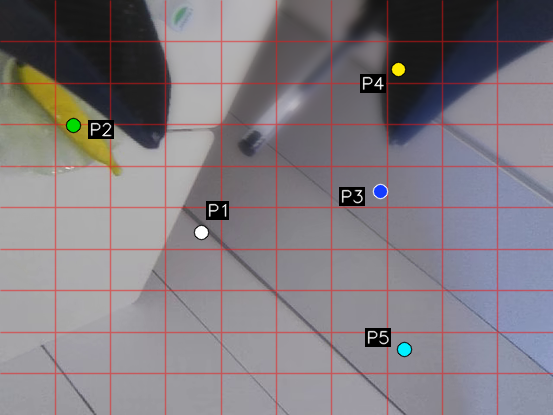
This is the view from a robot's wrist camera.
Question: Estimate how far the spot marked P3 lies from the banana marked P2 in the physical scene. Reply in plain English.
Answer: I get 1.04 m.

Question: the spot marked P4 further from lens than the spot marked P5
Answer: No

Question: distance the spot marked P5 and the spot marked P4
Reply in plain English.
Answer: That's roughly 1.52 m.

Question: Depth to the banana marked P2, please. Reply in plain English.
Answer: 0.62 m, roughly.

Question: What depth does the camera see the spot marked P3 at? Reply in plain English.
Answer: Close to 1.43 m.

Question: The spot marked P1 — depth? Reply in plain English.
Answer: 1.79 m from the camera.

